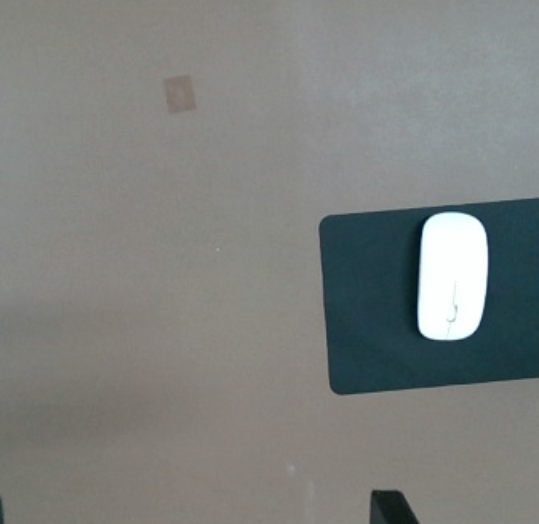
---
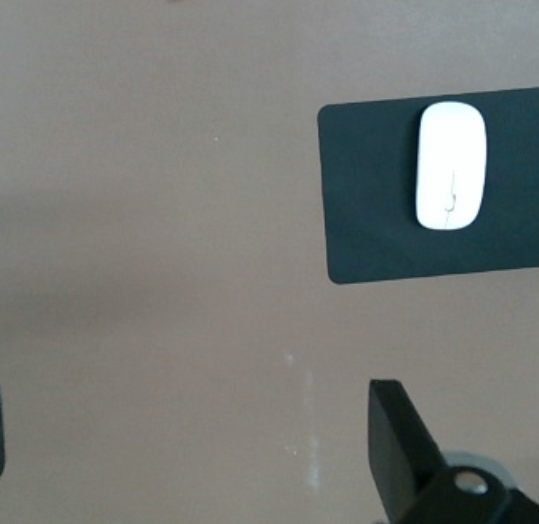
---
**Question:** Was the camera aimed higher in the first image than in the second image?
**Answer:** Yes

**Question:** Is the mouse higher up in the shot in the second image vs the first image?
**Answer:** Yes

